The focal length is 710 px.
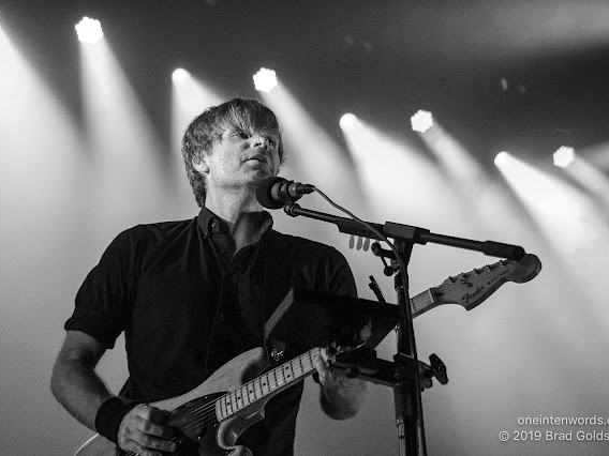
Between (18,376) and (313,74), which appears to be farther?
(313,74)

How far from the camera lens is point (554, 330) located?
20.1 feet

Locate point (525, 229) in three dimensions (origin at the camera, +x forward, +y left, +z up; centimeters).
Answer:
(667, -208, -1)

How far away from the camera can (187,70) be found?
6.40 metres

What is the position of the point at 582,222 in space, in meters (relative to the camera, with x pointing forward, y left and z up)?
(6.64, -2.59, 0.06)

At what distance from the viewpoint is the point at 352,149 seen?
679 centimetres

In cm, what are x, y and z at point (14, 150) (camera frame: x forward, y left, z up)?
(568, 232, 62)

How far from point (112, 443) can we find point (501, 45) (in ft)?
17.3

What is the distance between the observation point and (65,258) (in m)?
5.43

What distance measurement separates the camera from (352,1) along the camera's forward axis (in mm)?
6541

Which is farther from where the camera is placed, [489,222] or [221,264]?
[489,222]

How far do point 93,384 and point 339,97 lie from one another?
4.54 metres

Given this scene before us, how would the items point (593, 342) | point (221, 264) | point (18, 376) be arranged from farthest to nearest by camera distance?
point (593, 342)
point (18, 376)
point (221, 264)

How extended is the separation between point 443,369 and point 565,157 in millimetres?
5481

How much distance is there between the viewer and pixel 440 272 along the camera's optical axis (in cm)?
638

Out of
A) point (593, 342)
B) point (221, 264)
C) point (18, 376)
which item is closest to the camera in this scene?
point (221, 264)

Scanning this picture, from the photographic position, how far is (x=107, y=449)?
2721mm

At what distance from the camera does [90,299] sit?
9.97 feet

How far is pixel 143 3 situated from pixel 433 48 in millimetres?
2676

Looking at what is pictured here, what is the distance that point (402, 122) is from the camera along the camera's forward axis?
22.6 feet

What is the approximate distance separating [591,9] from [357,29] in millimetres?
2045

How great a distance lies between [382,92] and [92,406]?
190 inches

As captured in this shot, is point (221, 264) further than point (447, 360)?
No
